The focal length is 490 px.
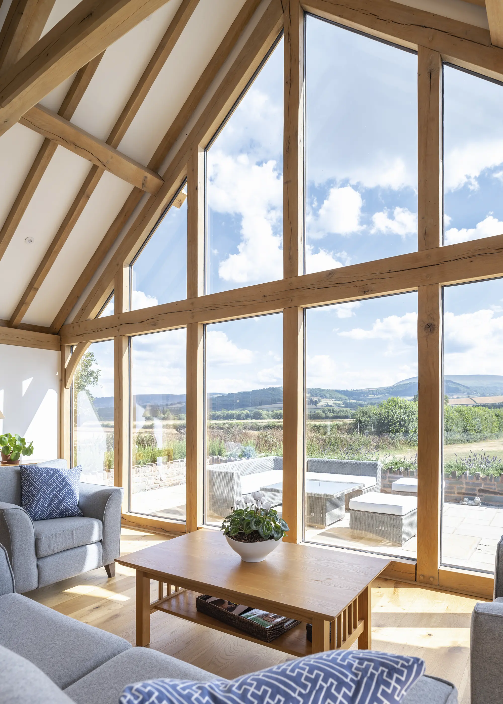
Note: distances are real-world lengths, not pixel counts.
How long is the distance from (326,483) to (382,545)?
62 centimetres

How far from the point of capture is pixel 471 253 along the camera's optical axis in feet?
10.8

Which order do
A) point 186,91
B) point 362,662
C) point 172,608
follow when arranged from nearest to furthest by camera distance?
1. point 362,662
2. point 172,608
3. point 186,91

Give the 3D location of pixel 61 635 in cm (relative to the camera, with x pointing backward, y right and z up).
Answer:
(-174, -68, -101)

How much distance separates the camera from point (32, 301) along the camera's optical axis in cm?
585

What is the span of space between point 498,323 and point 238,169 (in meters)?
2.81

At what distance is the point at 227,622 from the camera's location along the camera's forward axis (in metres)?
2.35

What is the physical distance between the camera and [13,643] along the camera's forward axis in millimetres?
1684

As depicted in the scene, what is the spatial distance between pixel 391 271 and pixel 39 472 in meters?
2.97

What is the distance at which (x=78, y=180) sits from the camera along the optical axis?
5043mm

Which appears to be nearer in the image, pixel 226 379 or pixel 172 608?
pixel 172 608

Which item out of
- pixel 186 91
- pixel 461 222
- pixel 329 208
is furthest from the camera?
pixel 186 91

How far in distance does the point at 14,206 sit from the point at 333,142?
3.19 meters

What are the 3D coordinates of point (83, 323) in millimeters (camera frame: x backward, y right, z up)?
(-6004, -2067, 346)

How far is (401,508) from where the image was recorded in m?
3.58

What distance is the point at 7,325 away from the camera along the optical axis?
233 inches

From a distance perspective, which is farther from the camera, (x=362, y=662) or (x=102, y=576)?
(x=102, y=576)

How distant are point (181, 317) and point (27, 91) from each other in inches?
93.9

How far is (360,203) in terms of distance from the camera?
13.0 feet

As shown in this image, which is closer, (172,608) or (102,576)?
(172,608)

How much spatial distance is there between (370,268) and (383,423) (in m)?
1.20

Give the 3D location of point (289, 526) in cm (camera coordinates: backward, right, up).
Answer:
(-397, 31, -143)

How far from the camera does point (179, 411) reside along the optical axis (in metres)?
5.01
